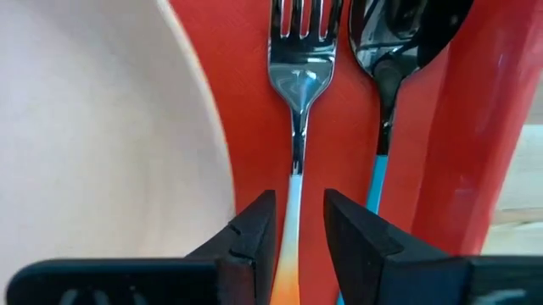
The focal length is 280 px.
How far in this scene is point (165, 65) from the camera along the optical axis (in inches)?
4.20

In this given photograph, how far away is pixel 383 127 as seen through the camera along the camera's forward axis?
0.387 ft

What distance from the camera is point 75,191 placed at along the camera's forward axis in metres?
0.121

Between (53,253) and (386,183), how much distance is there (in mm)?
161

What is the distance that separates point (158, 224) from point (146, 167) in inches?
1.11

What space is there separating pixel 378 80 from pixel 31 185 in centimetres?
15.4

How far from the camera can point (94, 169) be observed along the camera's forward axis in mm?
118

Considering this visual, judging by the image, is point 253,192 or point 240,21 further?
point 253,192

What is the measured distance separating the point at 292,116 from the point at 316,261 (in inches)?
3.08

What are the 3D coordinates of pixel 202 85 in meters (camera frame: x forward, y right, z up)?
(0.108, -0.029, 0.027)

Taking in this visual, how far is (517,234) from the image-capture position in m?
0.146

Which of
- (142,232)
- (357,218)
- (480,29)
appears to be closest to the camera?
(357,218)

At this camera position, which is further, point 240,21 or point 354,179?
point 354,179

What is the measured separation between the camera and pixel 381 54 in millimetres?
107

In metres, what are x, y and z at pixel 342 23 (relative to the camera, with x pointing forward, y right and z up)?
(0.106, 0.026, 0.051)

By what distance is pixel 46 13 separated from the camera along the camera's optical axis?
3.84 inches

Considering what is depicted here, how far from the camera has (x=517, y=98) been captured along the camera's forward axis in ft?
0.332

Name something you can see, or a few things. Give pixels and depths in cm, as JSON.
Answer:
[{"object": "fork", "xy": [296, 94], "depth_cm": 11.0}, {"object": "spoon", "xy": [399, 51], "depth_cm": 10.7}]
